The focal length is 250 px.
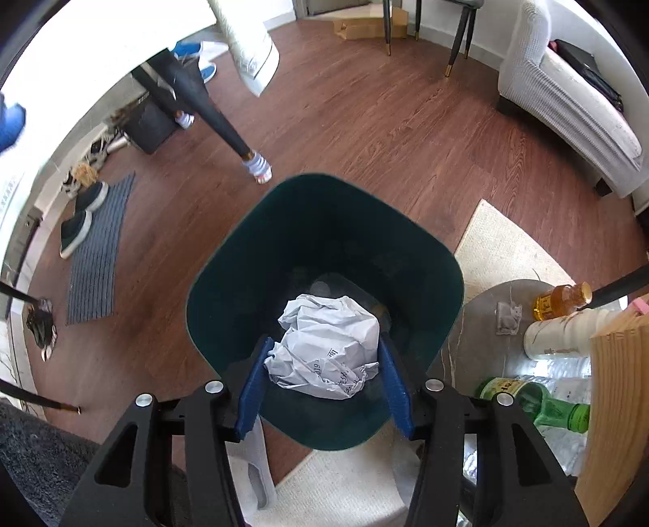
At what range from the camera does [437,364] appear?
317mm

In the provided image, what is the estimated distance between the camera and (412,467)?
26.9 centimetres

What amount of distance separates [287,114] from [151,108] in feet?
1.699

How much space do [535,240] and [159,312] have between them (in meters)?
0.996

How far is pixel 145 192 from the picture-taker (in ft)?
2.178

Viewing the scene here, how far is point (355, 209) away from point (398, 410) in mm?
227

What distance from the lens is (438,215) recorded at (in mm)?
525

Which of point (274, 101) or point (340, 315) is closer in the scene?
point (340, 315)

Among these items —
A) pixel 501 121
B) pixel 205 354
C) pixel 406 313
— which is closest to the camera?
pixel 205 354

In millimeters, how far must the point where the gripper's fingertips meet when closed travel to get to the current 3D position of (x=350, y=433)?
119

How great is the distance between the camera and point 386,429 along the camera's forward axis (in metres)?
0.401

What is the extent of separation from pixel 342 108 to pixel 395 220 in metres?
0.640

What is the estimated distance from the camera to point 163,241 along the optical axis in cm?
58.8

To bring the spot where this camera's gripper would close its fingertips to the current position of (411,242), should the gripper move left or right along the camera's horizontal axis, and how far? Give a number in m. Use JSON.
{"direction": "right", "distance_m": 0.089}

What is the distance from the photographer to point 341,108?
2.195 feet

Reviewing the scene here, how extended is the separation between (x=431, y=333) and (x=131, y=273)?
759mm

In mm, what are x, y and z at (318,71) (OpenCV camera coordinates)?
(-21, -818, 766)

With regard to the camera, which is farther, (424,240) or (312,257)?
(312,257)

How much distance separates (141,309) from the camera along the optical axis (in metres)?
0.534

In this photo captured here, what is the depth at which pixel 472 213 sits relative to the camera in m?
0.518

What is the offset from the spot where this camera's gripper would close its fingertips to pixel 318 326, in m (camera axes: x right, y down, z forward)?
(-0.003, -0.013, -0.021)

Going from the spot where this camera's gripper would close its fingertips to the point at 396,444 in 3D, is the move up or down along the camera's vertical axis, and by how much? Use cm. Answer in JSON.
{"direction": "down", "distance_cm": 21.1}

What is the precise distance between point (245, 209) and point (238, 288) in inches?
13.67

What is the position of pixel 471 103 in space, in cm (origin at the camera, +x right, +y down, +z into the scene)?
(55.8, -64.2, 64.9)

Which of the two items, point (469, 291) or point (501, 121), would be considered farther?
point (501, 121)

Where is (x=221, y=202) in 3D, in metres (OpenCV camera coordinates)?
(-0.269, -0.188, 0.598)

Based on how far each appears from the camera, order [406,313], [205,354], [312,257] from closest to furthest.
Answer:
[205,354] < [406,313] < [312,257]
